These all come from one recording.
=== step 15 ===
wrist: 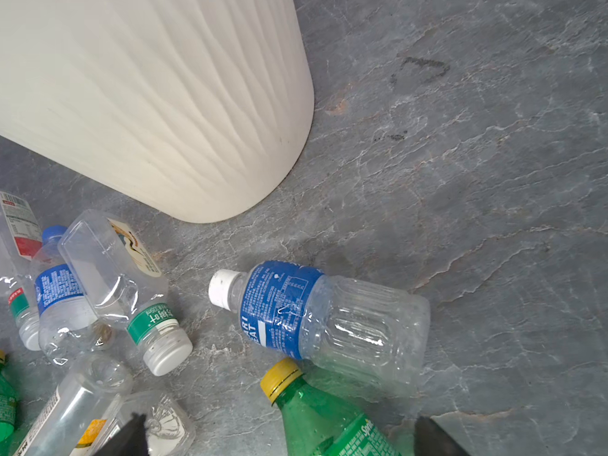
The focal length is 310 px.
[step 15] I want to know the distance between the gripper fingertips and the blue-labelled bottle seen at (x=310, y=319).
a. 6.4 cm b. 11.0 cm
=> b
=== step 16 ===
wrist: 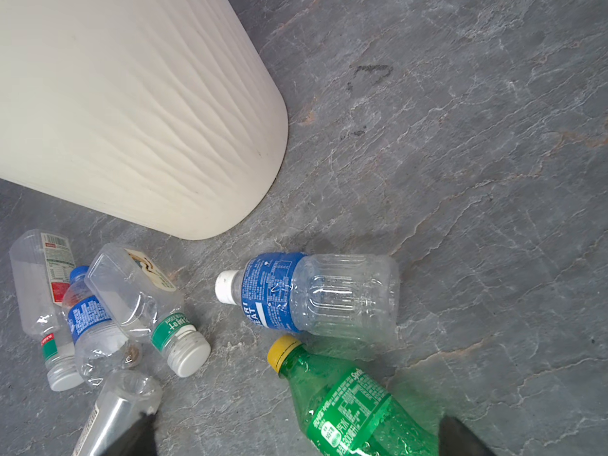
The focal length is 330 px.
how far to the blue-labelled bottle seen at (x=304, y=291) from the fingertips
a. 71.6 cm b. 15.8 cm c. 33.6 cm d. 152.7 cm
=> b
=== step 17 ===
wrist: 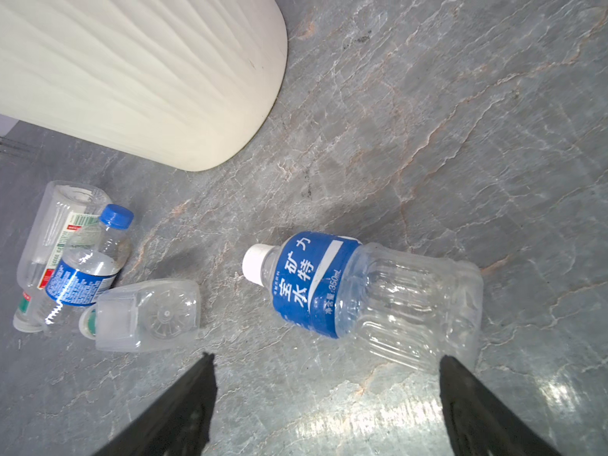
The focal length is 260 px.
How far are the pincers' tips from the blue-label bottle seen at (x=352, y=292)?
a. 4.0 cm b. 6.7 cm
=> b
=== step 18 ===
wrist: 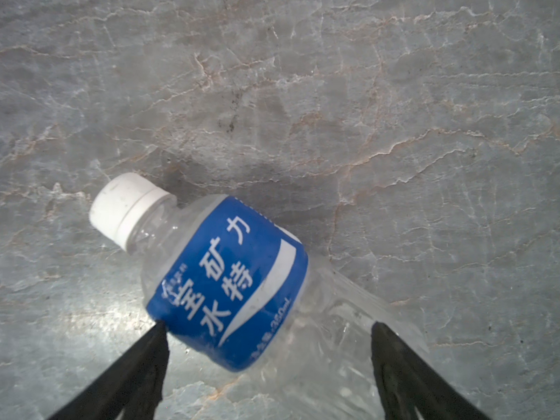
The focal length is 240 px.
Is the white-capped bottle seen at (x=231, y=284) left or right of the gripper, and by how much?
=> left by 1.3 cm
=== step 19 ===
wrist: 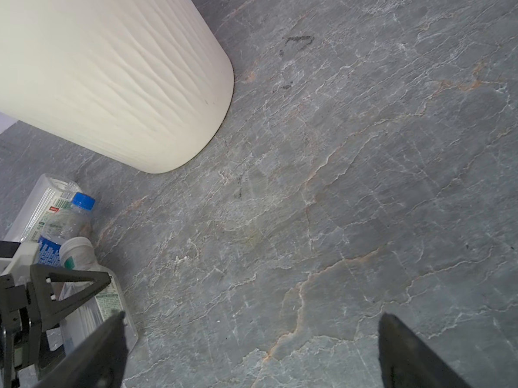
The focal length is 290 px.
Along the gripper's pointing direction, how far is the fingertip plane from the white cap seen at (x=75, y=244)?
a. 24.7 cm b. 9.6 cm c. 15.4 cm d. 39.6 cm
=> a
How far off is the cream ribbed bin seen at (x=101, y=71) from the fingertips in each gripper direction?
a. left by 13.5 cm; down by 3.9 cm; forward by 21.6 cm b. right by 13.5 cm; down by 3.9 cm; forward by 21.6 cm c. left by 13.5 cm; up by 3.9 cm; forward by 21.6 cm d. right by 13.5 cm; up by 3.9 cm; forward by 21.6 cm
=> c
